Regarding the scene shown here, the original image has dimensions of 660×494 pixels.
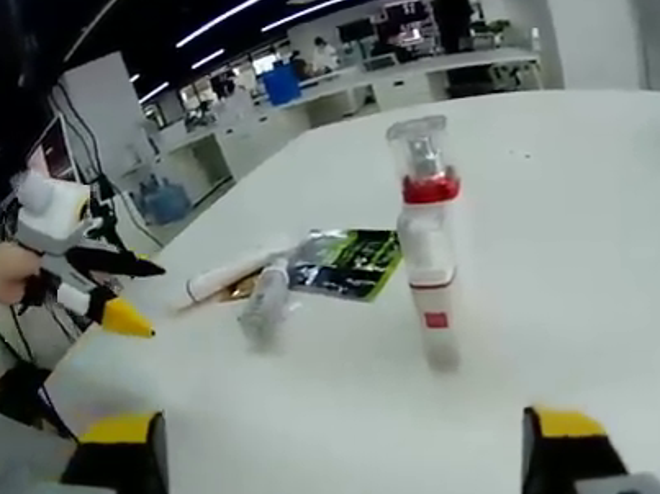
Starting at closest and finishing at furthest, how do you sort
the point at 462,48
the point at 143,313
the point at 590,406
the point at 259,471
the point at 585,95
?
the point at 590,406
the point at 259,471
the point at 143,313
the point at 585,95
the point at 462,48

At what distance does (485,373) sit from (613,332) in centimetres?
11.2

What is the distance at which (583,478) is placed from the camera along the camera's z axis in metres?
0.050

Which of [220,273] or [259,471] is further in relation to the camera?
[220,273]

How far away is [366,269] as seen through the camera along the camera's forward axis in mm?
377

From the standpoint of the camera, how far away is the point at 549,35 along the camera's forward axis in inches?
71.82

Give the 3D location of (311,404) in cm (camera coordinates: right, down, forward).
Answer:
(-1.5, 12.4, 25.0)

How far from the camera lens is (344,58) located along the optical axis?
4748 mm

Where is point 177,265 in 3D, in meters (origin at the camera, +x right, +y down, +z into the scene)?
(-0.279, 0.032, 0.586)

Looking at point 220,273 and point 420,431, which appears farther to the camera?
point 220,273

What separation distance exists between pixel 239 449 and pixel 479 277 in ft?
0.856

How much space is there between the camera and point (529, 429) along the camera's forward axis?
0.264ft

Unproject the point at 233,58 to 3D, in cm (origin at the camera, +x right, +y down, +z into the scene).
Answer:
(-162.9, -317.0, 497.6)

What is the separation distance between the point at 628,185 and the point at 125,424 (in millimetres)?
540

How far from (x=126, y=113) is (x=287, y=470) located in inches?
196.70

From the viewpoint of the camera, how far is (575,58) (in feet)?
5.684

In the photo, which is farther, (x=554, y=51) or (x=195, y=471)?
(x=554, y=51)

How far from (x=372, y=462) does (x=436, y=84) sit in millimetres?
2725

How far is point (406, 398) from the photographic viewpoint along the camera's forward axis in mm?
227

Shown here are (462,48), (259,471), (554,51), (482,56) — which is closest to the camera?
(259,471)

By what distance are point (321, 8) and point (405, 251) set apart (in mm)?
6005

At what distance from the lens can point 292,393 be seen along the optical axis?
26.6 cm

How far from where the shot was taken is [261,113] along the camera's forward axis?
277.1cm
